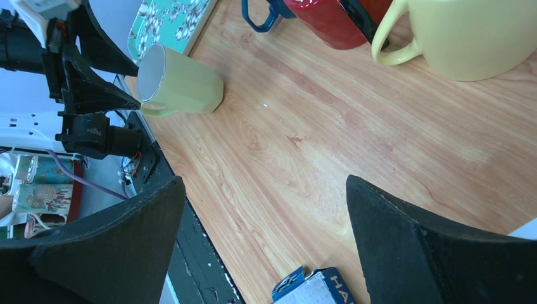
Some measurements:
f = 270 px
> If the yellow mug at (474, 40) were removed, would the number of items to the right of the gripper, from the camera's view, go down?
Yes
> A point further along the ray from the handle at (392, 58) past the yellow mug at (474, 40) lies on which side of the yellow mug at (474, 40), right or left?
Right
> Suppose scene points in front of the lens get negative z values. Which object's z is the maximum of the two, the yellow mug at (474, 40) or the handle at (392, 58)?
The yellow mug
